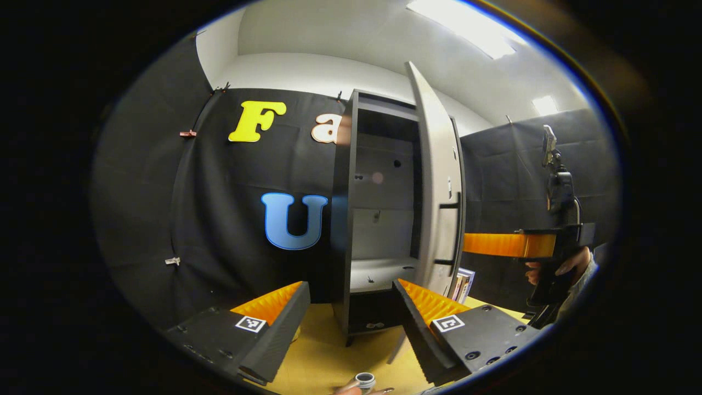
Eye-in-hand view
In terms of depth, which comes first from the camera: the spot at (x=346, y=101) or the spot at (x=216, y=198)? spot at (x=216, y=198)
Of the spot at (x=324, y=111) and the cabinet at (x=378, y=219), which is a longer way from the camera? spot at (x=324, y=111)
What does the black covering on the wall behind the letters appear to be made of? It appears to be fabric.
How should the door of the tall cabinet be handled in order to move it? Grip its handle and swing it gently.
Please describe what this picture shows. A fisheye view shows a gripper with orange fingers in front of a tall, open cabinet, with large colourful letters on a black-draped wall and another gripper held by a person at the right.
